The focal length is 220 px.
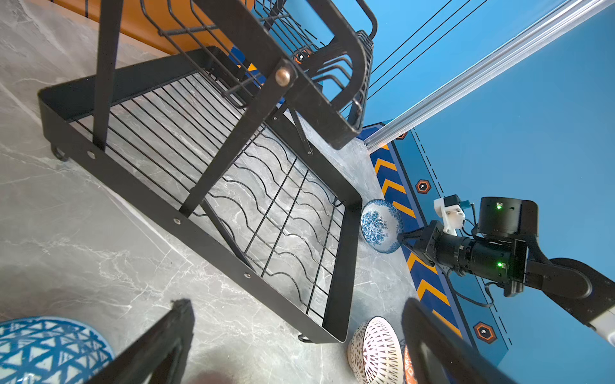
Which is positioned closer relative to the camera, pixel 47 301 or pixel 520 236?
pixel 47 301

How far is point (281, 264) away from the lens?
1.178ft

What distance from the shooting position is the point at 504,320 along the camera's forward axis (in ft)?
1.78

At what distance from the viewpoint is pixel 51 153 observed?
0.23 meters

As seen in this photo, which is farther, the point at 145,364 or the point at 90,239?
the point at 90,239

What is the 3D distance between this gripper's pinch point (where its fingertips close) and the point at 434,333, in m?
0.05

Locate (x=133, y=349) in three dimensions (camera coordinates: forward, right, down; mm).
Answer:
(65, -50, 46)

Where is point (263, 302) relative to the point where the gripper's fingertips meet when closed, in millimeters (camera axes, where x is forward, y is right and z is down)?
(201, -49, 95)

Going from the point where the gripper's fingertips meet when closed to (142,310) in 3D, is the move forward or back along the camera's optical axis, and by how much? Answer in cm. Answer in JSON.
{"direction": "forward", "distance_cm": 13.5}

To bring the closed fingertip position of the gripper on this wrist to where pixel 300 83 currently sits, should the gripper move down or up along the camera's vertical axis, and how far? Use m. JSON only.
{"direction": "up", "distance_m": 0.105}

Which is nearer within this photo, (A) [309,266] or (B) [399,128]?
(A) [309,266]

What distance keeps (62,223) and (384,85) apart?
684mm

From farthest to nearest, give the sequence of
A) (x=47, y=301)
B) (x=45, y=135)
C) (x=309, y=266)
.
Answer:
1. (x=309, y=266)
2. (x=45, y=135)
3. (x=47, y=301)

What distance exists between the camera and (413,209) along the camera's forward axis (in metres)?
0.72

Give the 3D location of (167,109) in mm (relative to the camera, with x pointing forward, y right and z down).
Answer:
(331, -203, -113)

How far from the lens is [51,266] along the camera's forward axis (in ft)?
0.66

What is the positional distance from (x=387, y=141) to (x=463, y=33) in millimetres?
350

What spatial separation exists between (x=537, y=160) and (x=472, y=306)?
386 mm

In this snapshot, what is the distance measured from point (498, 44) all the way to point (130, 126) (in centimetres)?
83.0

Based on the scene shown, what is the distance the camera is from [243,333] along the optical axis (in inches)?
11.21

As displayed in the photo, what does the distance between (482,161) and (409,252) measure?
32.9 centimetres

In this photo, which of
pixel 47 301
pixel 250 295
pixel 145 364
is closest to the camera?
pixel 145 364

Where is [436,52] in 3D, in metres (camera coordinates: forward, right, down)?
(0.539, 0.343, -0.319)

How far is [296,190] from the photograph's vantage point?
1.465ft

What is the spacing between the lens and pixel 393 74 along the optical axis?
57.3 cm

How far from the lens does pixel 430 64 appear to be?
1.866ft

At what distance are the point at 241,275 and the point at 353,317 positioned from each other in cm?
27.2
